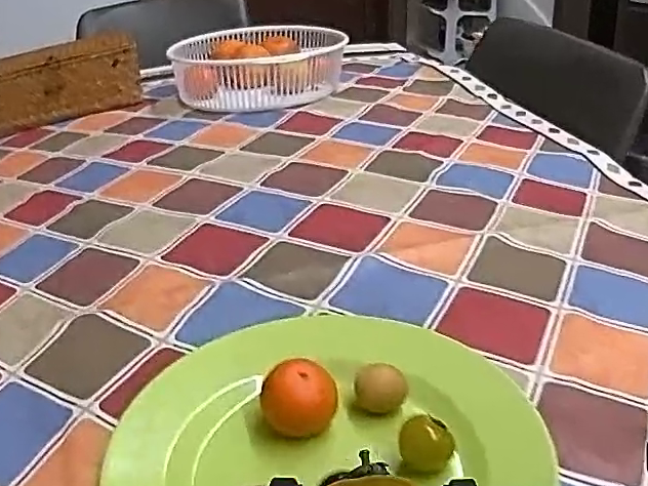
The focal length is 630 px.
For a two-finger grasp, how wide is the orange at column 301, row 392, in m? 0.039 m
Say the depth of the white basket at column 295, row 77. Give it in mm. 768 mm
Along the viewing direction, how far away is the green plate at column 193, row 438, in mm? 314 mm
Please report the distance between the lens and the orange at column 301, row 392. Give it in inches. 12.2 in
